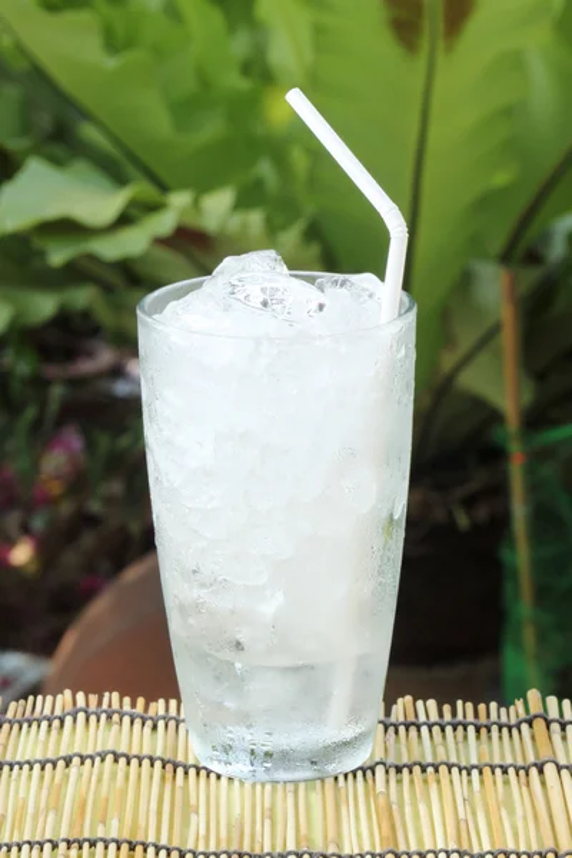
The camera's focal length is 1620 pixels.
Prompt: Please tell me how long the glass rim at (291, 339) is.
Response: approximately 3.2in

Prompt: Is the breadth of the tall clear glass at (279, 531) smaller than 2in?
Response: no

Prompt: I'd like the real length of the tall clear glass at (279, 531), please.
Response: approximately 5.9in

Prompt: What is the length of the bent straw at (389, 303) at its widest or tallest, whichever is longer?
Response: approximately 6.9in

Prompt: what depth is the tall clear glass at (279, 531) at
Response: approximately 18.4in

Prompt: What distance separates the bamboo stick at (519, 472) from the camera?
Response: approximately 32.8in

